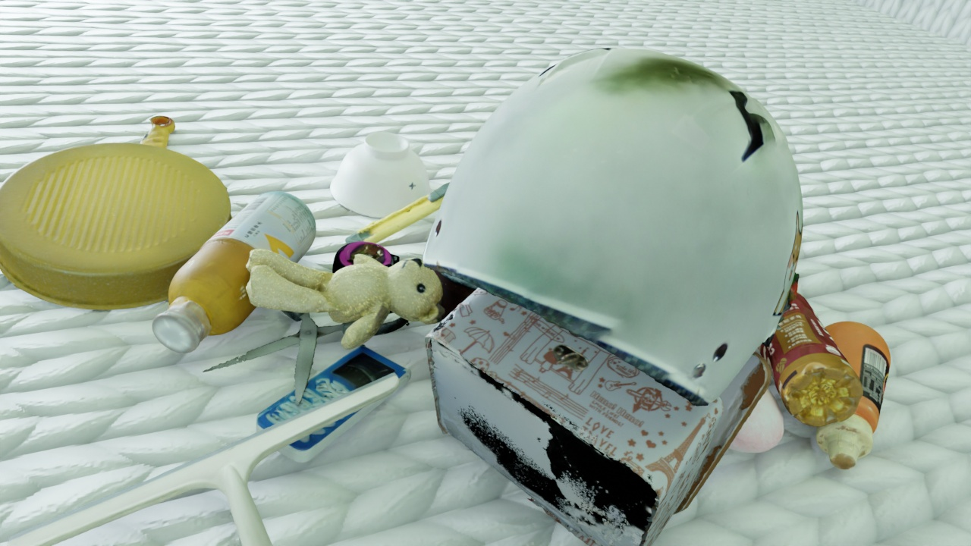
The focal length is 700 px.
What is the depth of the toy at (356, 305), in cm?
55.3
